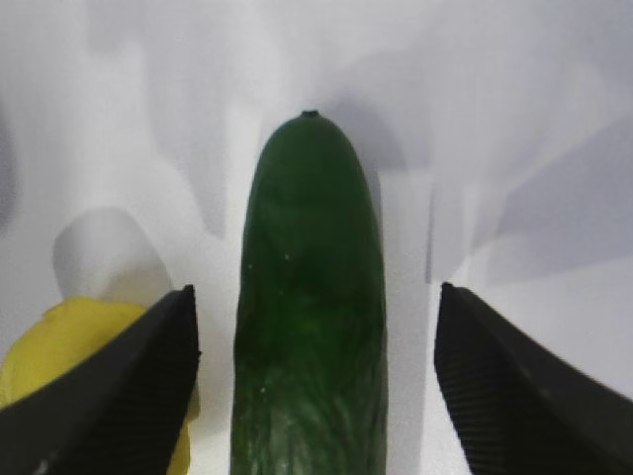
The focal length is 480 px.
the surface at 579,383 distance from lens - 78 millimeters
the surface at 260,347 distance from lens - 114 millimeters
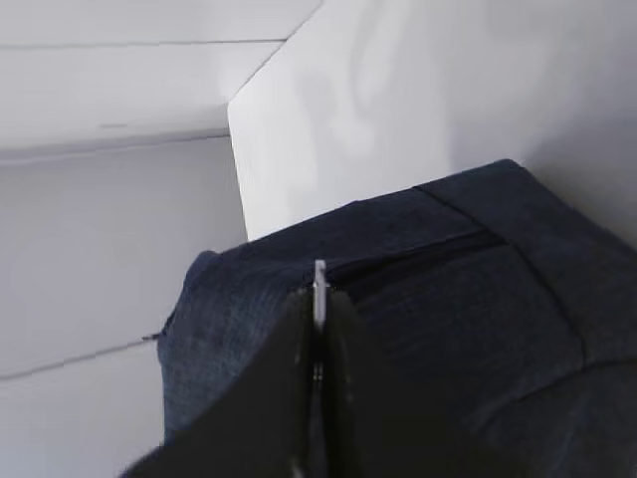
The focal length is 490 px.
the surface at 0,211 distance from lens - 873 millimeters
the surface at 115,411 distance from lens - 929 millimeters
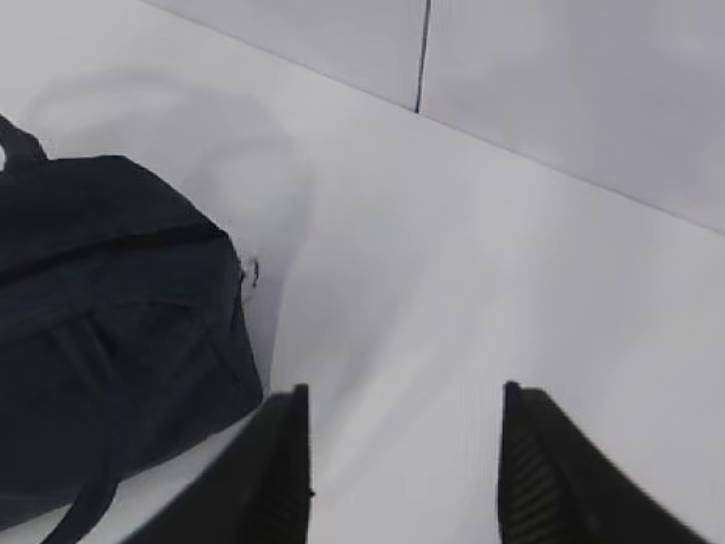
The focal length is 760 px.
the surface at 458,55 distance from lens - 528 millimeters
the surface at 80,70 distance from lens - 619 millimeters
